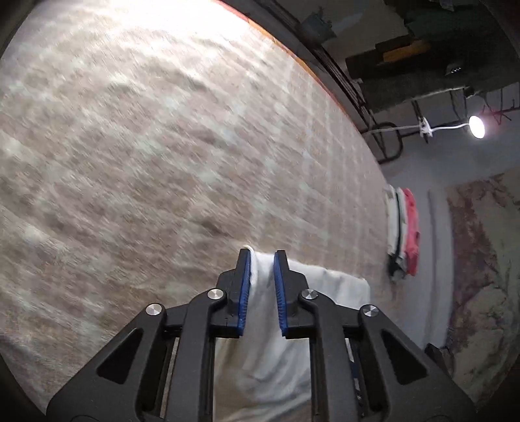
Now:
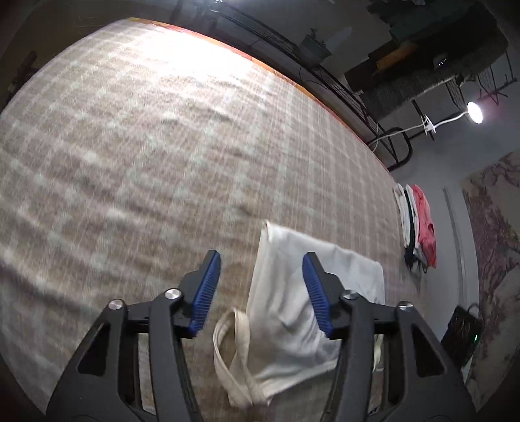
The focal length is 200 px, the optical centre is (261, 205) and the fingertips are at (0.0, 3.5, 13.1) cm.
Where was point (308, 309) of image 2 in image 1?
[286, 354]
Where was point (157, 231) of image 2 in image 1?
[84, 260]
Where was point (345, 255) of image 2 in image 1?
[334, 278]
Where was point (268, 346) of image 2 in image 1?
[239, 400]
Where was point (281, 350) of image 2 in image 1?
[255, 401]
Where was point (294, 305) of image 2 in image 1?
[271, 359]
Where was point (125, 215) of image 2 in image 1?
[44, 235]
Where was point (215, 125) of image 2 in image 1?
[182, 95]
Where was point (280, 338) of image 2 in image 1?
[253, 391]
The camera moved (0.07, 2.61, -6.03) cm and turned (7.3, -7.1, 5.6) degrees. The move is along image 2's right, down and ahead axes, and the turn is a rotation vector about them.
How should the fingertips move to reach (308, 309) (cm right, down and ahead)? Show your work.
Same point in image 1: (286, 354)
Lens distortion: too large to triangulate
Depth by eye ≈ 17.3 cm
Right of the camera ≈ 4.7 cm
Down from the camera ≈ 10.2 cm
Offset = (right, down, depth) - fingertips = (4.7, 10.2, 17.3) - (0.0, 3.5, 13.1) = (4.7, 6.7, 4.2) cm
Between the fingers? no
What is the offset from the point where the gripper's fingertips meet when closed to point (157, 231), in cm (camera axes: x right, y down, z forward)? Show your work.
Same point in image 1: (84, 260)
Lens distortion: too large to triangulate
Depth by eye ≈ 13.5 cm
Right of the camera ≈ -7.8 cm
Down from the camera ≈ 2.0 cm
Offset = (right, down, depth) - fingertips = (-7.8, 2.0, 13.5) - (0.0, 3.5, 13.1) = (-7.8, -1.5, 0.4) cm
Between the fingers? no
